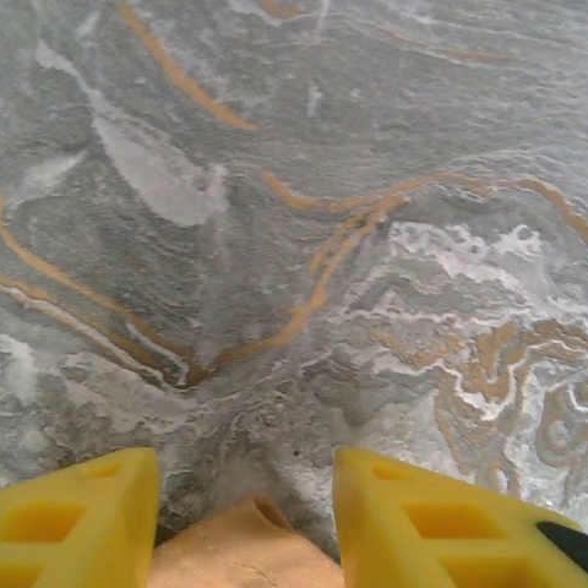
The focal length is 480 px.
**Find the gripper displacement, left-right and up-down in the camera view, that aligns it with the tan cloth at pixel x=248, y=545.**
right by 1 mm and down by 12 mm

